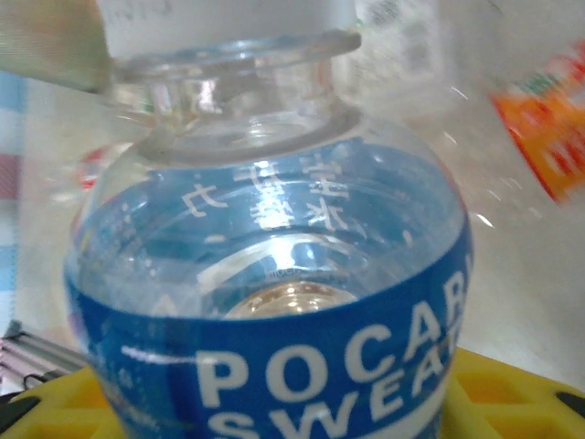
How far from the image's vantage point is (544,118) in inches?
5.89

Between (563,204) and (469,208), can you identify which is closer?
(563,204)

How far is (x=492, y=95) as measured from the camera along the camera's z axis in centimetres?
21.1

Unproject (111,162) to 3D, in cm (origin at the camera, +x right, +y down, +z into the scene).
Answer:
(-17.8, -5.9, 36.0)

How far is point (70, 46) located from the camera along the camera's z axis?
360mm

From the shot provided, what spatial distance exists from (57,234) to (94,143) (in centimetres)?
16.9

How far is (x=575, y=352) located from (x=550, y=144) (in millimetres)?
112

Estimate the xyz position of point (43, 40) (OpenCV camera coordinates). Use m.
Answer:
(-0.236, -0.173, 0.343)

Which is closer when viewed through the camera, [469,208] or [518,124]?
[518,124]

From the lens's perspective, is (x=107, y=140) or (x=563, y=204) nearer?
(x=563, y=204)

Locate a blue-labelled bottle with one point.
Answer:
(273, 302)

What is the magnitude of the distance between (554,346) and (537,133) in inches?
4.57

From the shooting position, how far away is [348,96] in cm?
21.0

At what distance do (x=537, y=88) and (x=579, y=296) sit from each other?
109mm

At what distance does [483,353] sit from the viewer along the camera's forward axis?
0.208 metres

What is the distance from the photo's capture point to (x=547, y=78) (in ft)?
0.515

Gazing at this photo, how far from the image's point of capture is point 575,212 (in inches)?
7.33

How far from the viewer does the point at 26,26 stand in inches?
12.82
